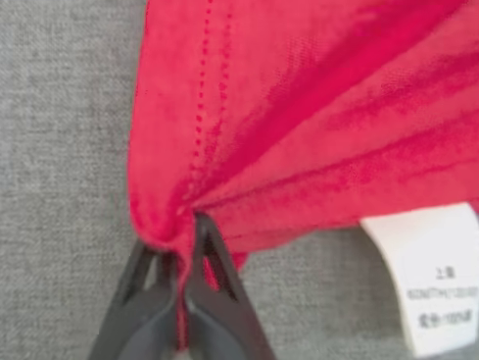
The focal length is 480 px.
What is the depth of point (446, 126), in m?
0.109
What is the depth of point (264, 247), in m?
0.106
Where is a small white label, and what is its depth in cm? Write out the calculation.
Pixel: (430, 239)
Endpoints: (415, 210), (466, 345)
Size in the image = √((466 − 415)² + (345 − 210)²) = 144 px
Real size ≈ 2.9 cm
Depth = focal length × real size / size in the image = 480 × 2.9 / 144 = 9.7 cm
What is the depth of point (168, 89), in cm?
10.4
